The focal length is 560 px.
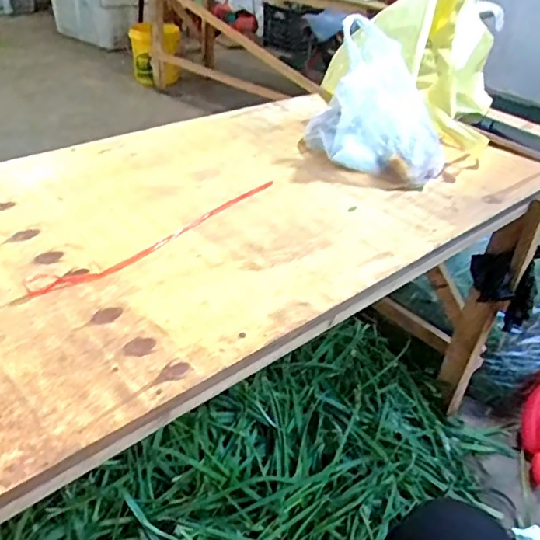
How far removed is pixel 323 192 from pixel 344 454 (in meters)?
0.520

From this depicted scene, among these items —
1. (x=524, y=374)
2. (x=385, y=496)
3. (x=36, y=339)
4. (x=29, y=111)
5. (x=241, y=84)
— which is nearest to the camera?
(x=36, y=339)

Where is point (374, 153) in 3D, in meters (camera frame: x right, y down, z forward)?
(0.139, -0.155, 0.742)

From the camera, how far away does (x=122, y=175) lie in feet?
2.337

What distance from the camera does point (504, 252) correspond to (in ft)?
3.039

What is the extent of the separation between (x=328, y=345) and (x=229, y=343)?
2.132 feet

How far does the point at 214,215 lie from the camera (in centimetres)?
63.1

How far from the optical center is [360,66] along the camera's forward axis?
0.749 meters

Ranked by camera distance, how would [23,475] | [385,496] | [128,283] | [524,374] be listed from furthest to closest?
[524,374]
[385,496]
[128,283]
[23,475]

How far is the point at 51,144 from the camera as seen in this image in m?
2.167

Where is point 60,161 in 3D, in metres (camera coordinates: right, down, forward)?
(-0.273, -0.142, 0.727)

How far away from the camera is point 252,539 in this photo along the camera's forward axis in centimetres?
87.5

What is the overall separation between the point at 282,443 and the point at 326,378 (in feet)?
0.540

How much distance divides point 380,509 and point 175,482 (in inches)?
13.85

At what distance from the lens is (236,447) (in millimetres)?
928

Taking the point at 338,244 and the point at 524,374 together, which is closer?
the point at 338,244

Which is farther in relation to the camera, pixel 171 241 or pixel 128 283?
pixel 171 241

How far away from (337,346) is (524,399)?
0.452 metres

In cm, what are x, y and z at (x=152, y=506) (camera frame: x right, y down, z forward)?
(-18.0, 36.3, 85.5)

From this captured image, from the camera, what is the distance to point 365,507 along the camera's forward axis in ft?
3.075

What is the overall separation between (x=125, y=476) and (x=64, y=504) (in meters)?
0.094

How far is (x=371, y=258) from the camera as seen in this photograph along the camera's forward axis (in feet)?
1.940

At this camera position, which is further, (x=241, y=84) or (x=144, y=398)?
(x=241, y=84)
